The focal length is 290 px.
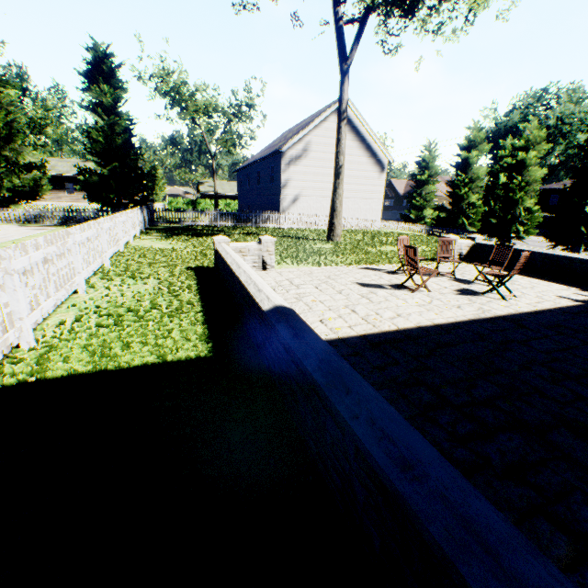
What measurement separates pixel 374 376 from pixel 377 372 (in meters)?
0.10

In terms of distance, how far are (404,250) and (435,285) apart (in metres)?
1.54

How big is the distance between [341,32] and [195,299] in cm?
1599

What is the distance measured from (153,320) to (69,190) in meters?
52.8

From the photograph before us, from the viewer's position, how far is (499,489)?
225 cm

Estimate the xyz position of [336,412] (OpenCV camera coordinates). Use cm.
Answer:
(28, 78, 192)

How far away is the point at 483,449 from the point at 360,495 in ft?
5.09

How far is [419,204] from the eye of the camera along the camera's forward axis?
34.9m

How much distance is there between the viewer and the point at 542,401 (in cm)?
331

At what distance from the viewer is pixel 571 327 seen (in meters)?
5.45

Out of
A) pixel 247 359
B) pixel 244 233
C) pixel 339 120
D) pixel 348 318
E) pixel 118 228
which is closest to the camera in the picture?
pixel 247 359

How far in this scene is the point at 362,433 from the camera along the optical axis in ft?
5.55

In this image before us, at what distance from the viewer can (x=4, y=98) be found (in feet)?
63.0

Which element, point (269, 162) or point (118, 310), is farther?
point (269, 162)

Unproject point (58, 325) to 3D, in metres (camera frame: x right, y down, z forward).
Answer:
(-3.84, 0.52, 4.79)

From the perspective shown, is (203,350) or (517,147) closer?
(203,350)

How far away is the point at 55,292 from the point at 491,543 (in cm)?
653

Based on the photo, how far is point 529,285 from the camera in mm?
8430

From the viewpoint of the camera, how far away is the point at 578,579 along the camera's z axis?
171cm

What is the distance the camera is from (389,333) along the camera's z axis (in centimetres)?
493

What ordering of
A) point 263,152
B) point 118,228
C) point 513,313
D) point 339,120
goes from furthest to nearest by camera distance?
1. point 263,152
2. point 339,120
3. point 118,228
4. point 513,313

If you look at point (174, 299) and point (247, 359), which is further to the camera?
point (174, 299)

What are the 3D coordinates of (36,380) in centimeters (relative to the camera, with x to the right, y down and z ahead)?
(-288, 97, 329)
